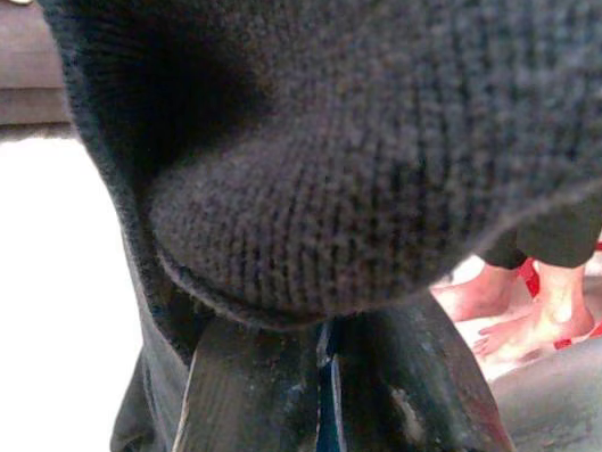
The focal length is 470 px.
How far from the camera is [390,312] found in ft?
0.219

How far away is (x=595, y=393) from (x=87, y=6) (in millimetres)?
320

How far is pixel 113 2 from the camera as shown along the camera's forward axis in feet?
0.199

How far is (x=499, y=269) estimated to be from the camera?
0.936 metres

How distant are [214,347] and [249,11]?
0.045 metres

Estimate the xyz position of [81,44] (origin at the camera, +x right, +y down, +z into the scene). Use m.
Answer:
(-0.029, -0.024, 0.059)

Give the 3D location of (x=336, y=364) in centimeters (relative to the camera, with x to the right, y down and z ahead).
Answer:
(0.5, 2.1, 7.1)

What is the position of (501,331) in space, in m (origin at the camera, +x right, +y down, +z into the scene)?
(0.404, 0.214, 0.944)

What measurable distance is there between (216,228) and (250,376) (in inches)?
0.75

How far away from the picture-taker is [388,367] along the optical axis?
0.062 metres

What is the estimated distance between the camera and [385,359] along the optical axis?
0.063 meters

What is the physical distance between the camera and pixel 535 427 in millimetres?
292

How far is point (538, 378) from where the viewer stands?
314 mm

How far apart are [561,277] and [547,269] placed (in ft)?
0.086

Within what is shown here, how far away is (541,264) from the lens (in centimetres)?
85.2

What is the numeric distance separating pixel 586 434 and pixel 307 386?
0.279m

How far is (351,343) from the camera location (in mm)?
69

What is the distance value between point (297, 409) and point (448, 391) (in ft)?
0.061
